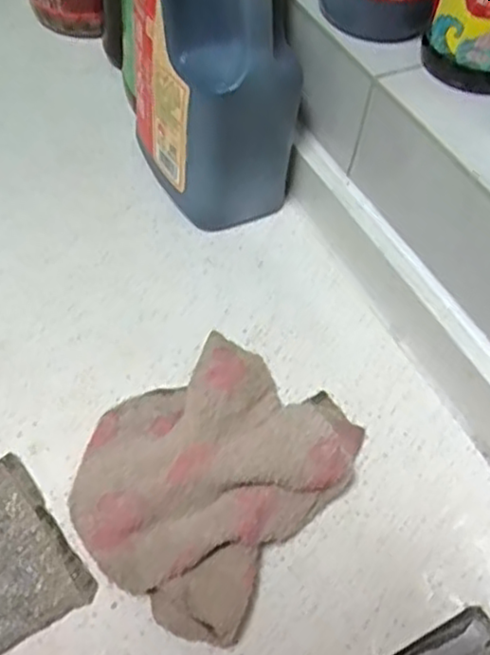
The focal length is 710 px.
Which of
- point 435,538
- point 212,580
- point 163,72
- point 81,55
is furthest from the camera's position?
point 81,55

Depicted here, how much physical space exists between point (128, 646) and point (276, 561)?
0.288 ft

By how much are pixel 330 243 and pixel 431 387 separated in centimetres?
13.6

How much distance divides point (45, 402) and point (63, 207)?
6.77 inches

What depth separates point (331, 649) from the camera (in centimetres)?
38.4

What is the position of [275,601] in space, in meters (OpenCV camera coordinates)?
(0.016, 0.144, 0.395)

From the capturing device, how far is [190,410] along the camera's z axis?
421 millimetres

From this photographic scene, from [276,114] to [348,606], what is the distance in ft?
1.006

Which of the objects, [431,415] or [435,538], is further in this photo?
[431,415]

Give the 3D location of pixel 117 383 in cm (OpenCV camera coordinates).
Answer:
(-8.0, 3.5, 45.4)

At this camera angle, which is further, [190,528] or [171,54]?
[171,54]

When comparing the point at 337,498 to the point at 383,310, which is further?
the point at 383,310

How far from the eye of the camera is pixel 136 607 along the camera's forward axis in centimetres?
38.6

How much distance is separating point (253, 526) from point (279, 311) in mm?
166

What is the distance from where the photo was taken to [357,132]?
491 mm

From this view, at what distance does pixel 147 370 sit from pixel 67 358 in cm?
5.1

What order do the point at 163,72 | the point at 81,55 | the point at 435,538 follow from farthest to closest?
the point at 81,55 → the point at 163,72 → the point at 435,538

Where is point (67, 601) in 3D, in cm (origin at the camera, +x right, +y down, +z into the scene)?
(-9.1, 13.9, 37.9)

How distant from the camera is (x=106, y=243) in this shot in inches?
20.57

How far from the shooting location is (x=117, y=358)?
46.4cm

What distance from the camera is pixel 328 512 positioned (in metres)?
0.425

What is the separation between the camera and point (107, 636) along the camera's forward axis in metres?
0.376

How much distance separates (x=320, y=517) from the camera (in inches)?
16.64
